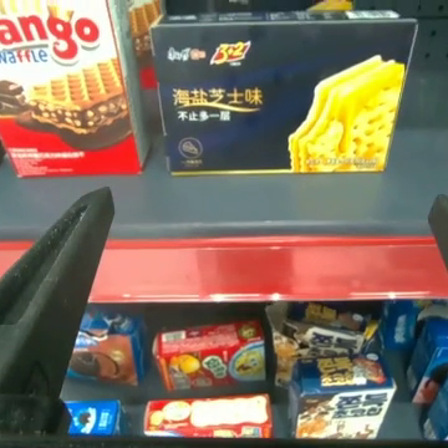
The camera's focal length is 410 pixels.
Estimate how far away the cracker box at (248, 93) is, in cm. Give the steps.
Physical span ≈ 16.0 cm
Edge pixels: (158, 95), (403, 90)
Span in the image = sqrt((403 - 158)^2 + (95 - 90)^2) = 245 px
Depth = focal length * physical span / span in the image = 410 * 16.0 / 245 = 26.8 cm
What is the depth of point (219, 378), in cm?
57.5
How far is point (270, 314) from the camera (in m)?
0.507
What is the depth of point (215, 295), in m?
0.248
